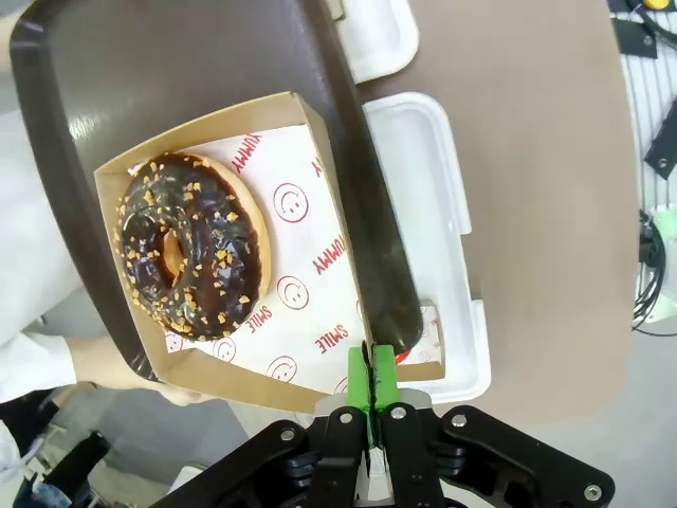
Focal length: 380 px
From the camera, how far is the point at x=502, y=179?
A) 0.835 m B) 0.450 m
B
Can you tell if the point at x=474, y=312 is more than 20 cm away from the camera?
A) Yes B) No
A
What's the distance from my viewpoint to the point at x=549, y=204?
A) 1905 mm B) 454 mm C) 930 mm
B
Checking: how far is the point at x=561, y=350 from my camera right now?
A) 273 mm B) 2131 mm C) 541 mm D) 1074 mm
C
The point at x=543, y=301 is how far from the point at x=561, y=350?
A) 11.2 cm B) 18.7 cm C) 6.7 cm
A
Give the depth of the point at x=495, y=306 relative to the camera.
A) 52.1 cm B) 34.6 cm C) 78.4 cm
A
